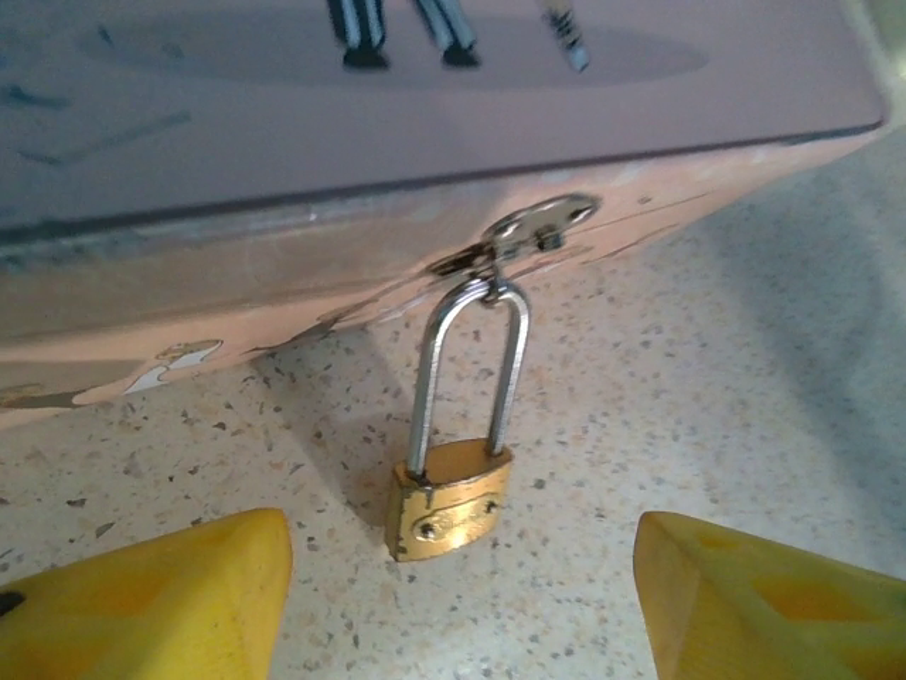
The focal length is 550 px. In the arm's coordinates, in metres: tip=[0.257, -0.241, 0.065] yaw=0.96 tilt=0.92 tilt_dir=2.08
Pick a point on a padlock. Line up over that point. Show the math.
Padlock: at (452, 503)
Spot straight below the gripper: (356, 535)
Error right in the picture ≈ 0.015 m
Error up in the picture ≈ 0.008 m
Picture right, in the arm's axes = (cos(yaw), sin(yaw)) = (cos(0.96), sin(0.96)) = (0.574, 0.819)
Picture up, in the arm's axes = (-sin(yaw), cos(yaw)) = (-0.819, 0.574)
Move = error right · picture right + error up · picture up = 0.015 · (0.574, 0.819) + 0.008 · (-0.819, 0.574) = (0.002, 0.017) m
Goal = tip + move = (0.257, -0.241) + (0.002, 0.017) = (0.259, -0.224) m
Length of the move = √(0.002² + 0.017²) = 0.017 m
Lined up before the move (within 0.02 m)? 0.017 < 0.02, so yes
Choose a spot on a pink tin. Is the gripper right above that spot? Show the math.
Pink tin: at (283, 140)
Spot straight below the gripper: (356, 535)
Error right in the picture ≈ -0.041 m
Error up in the picture ≈ 0.042 m
Picture right, in the arm's axes = (cos(yaw), sin(yaw)) = (cos(0.96), sin(0.96)) = (0.574, 0.819)
Picture up, in the arm's axes = (-sin(yaw), cos(yaw)) = (-0.819, 0.574)
Move = error right · picture right + error up · picture up = -0.041 · (0.574, 0.819) + 0.042 · (-0.819, 0.574) = (-0.058, -0.009) m
Goal = tip + move = (0.257, -0.241) + (-0.058, -0.009) = (0.199, -0.250) m
Length of the move = √((-0.058)² + (-0.009)²) = 0.059 m
Lined up (within 0.02 m)? 0.059 ≥ 0.02, so no
